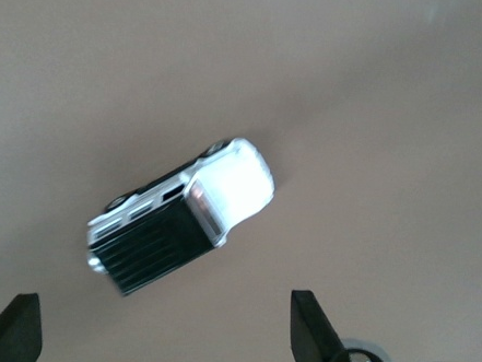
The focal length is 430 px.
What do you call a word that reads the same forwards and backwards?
It is called a palindrome.

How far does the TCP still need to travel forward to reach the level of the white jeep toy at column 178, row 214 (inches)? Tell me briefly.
About 4.1 inches, forward only.

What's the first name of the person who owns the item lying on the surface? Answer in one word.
Unknown

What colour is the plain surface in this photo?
The surface is a brownish beige.

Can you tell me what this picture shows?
A small silver-white toy vehicle with a black roof sits on a plain surface, with dark gripper fingertips visible at the bottom edge.

